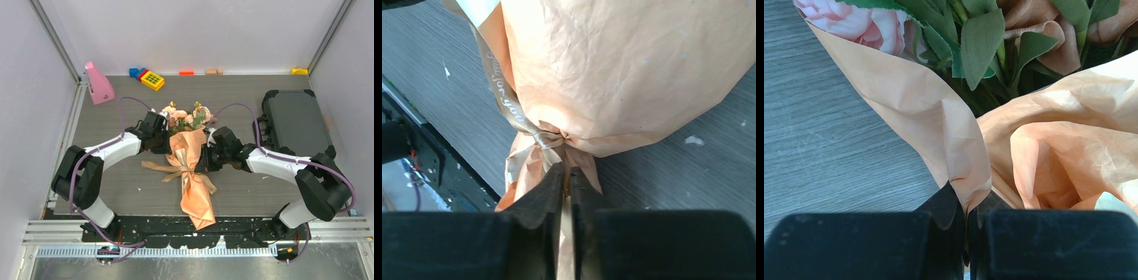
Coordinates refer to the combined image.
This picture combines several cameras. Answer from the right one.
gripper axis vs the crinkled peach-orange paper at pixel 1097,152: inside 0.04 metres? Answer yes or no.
No
